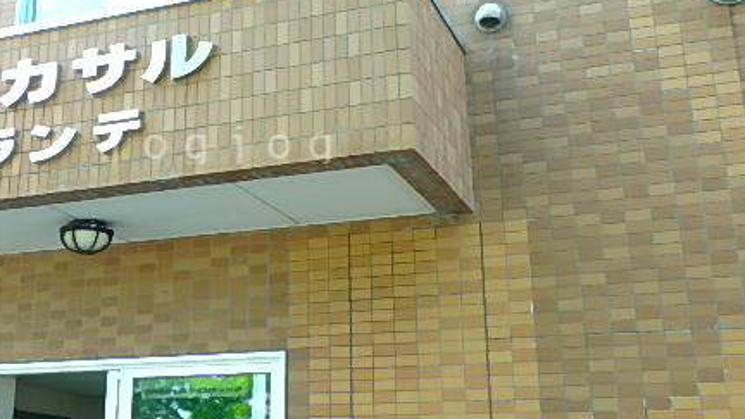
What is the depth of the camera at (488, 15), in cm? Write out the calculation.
Edge pixels: (473, 17), (507, 17)
True size ≈ 15.7 cm
Size in pixels = 507 − 473 = 34 px
Focal length ≈ 1080 px
Distance from the camera = focal length × true size ÷ size in pixels = 1080 × 15.7 ÷ 34 = 498.7 cm
